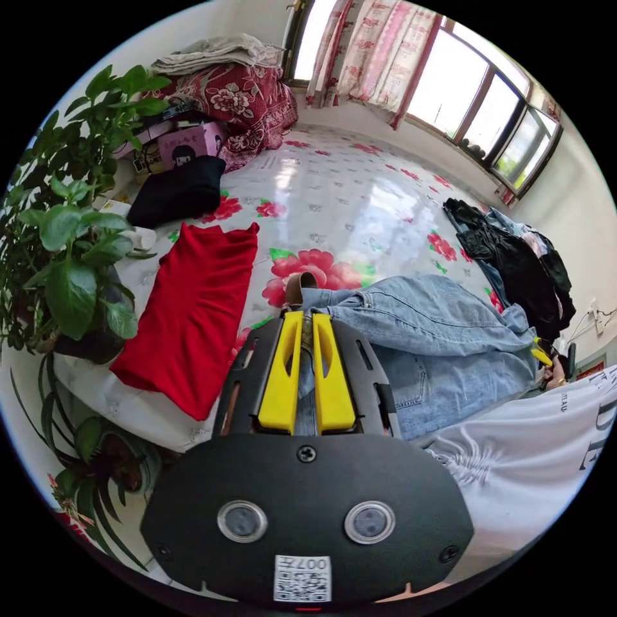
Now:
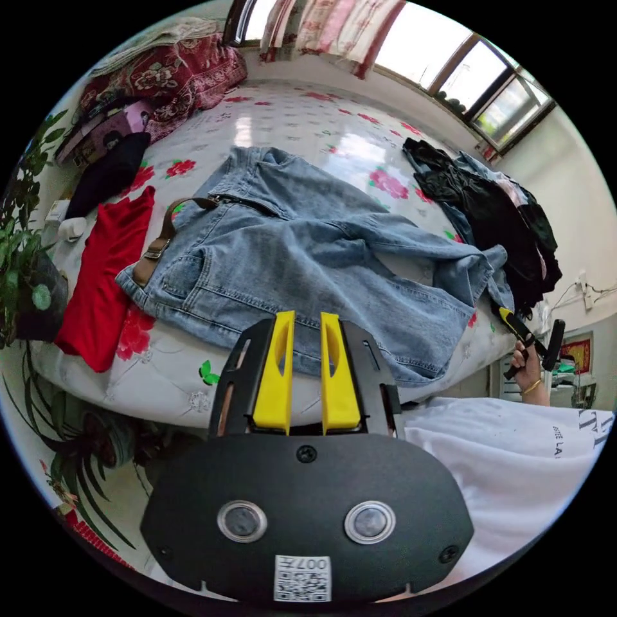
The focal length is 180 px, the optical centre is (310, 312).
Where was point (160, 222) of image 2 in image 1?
[265, 264]
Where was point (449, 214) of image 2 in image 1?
[485, 271]
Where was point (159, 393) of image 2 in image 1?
hidden
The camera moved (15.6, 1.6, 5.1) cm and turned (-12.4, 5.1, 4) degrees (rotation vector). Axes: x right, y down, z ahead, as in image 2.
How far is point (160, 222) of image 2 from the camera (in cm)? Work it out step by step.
In image 1: (265, 264)
Lens distortion: too large to triangulate
Depth ~ 24.0 cm
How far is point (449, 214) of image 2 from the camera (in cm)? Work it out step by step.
In image 1: (485, 271)
Lens distortion: too large to triangulate
Depth ~ 44.4 cm
